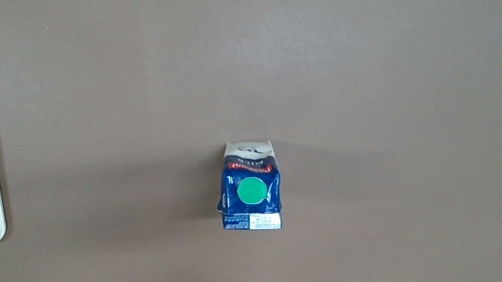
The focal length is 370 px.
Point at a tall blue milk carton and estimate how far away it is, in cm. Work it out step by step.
Location: (251, 206)
Endpoints: (222, 185), (279, 185)
Size in the image = 279 - 222 = 57 px
True size ≈ 7.0 cm
Distance from the camera = focal length * true size / size in the image = 370 * 7.0 / 57 = 45.4 cm
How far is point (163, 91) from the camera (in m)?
0.622
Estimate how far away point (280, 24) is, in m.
0.593
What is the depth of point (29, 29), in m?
0.608
